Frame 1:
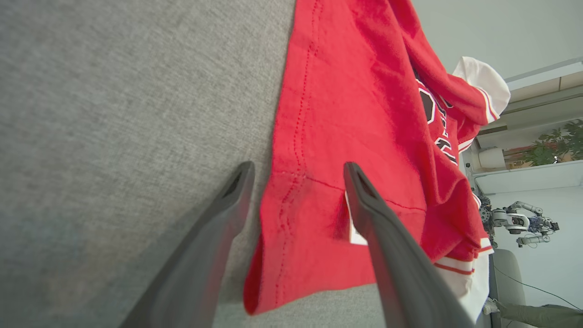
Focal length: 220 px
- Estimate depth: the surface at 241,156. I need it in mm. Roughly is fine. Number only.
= 94
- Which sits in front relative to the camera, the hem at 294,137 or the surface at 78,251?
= surface at 78,251
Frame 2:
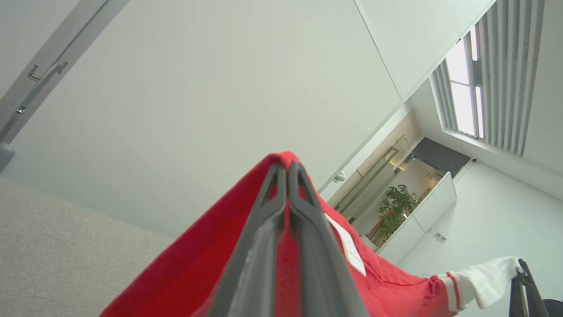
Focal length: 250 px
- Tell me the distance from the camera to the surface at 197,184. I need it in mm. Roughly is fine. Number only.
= 803
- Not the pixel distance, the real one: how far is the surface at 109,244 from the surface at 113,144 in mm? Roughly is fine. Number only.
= 353
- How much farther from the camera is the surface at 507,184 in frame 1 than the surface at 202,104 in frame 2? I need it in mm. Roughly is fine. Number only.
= 1868
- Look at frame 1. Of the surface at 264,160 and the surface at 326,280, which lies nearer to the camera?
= surface at 264,160
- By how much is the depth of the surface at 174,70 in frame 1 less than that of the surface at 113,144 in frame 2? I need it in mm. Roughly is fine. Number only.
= 564
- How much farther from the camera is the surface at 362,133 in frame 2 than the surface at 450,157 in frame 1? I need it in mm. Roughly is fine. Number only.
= 823
